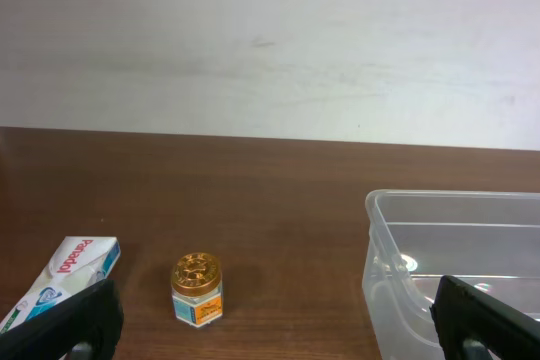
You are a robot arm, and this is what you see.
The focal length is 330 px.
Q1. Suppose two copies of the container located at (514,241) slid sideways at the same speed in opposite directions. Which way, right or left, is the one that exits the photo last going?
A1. left

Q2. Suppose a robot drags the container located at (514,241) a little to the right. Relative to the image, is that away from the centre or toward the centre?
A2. away from the centre

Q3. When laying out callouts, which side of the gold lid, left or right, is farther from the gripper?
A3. left

